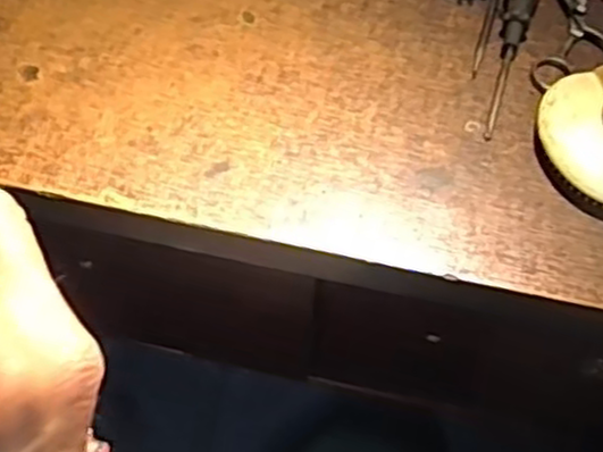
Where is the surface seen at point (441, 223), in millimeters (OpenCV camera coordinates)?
(69, -1, 414)

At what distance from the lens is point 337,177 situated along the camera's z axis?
42.7 centimetres

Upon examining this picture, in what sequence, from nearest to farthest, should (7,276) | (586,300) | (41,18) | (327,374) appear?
(7,276) < (586,300) < (41,18) < (327,374)

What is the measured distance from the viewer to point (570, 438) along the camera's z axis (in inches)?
40.11

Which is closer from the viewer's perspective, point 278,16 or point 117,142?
point 117,142

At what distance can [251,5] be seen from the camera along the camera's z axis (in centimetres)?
50.9

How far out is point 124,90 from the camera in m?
0.455

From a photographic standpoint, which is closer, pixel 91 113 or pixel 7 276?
pixel 7 276

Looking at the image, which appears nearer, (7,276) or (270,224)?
(7,276)

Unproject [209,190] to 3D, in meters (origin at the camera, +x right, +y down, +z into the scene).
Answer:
(-0.045, -0.018, 0.417)

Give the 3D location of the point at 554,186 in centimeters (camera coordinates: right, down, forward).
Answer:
(13.2, -2.0, 43.7)

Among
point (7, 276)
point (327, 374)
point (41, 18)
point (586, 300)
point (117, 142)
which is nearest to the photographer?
point (7, 276)

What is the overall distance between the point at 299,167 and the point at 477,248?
0.321 feet

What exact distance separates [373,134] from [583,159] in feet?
0.357

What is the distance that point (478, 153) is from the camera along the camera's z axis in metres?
0.446

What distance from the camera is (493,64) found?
1.608 ft

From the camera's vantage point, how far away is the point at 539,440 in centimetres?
107.9

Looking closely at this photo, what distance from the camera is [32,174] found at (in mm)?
416

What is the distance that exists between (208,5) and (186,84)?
71mm

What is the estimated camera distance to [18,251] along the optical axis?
23.6 cm

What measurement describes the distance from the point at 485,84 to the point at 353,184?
0.372ft

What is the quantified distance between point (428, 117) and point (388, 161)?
4.2 centimetres

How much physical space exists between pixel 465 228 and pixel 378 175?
0.170ft
